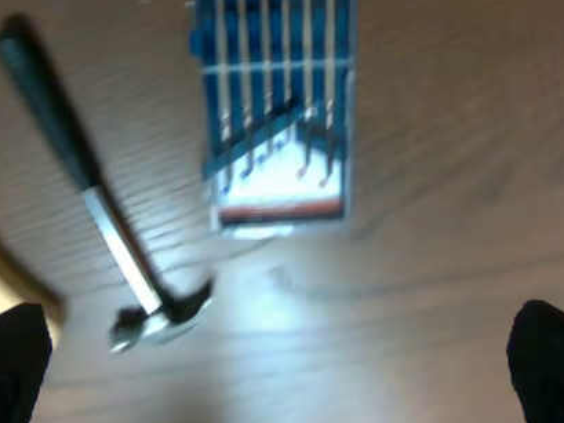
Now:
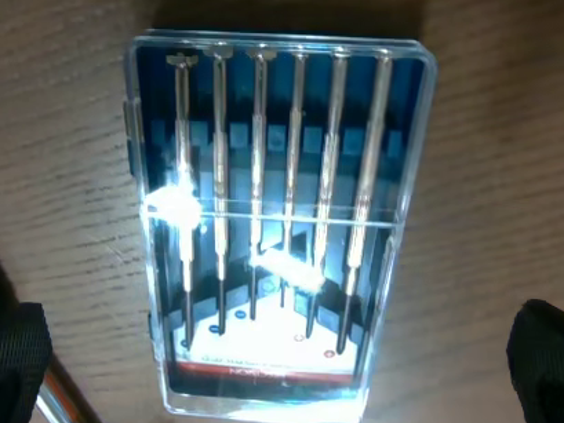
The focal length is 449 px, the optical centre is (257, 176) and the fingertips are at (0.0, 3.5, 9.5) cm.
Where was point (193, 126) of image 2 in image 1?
[227, 17]
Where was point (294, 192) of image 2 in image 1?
[287, 57]
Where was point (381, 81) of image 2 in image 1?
out of view
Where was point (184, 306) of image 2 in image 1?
[221, 158]
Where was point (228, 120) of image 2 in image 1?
[246, 12]
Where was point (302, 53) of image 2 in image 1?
out of view
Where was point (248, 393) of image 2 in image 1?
[272, 222]
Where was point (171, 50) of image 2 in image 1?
out of view
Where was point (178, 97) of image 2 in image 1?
out of view
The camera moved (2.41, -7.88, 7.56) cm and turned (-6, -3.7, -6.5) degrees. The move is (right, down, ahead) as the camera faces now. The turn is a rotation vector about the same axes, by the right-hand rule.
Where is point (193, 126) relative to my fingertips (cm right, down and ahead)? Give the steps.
Match in image 1: (227, 17)
Lens distortion: small
Corrected for the turn = (227, 17) rotated by (6, 3.7, 6.5) degrees = (277, -39)
Shift in y = -39 - 126 = -165 px
Pixels from centre = -39 - 176 = -215 px
Depth = (focal length · move down - pixels from centre · move ahead) / shift = (449 · (-7.88) - (-215) · 7.56) / (-165) = (-3538.12 - (-1625.4)) / (-165) = -1912.72 / (-165) = 11.6 cm
Right of the camera = (x - centre x) · depth / focal length = (193 - 257) · 11.6 / 449 = -1.7 cm
Down from the camera = (y - centre y) · depth / focal length = (126 - 176) · 11.6 / 449 = -1.3 cm
From the fingertips = (right, down, depth) - fingertips = (-1.7, -1.3, 11.6) - (0.0, 3.5, 9.5) = (-1.7, -4.8, 2.1) cm
Between the fingers? no
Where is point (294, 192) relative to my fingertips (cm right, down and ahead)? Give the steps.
Match in image 1: (287, 57)
Lens distortion: small
Corrected for the turn = (287, 57) rotated by (6, 3.7, 6.5) degrees = (334, 10)
Shift in y = 10 - 192 = -182 px
Pixels from centre = 10 - 176 = -166 px
Depth = (focal length · move down - pixels from centre · move ahead) / shift = (449 · (-7.88) - (-166) · 7.56) / (-182) = (-3538.12 - (-1254.96)) / (-182) = -2283.16 / (-182) = 12.5 cm
Right of the camera = (x - centre x) · depth / focal length = (294 - 257) · 12.5 / 449 = 1.0 cm
Down from the camera = (y - centre y) · depth / focal length = (192 - 176) · 12.5 / 449 = 0.4 cm
From the fingertips = (right, down, depth) - fingertips = (1.0, 0.4, 12.5) - (0.0, 3.5, 9.5) = (1.0, -3.1, 3.0) cm
Between the fingers? no
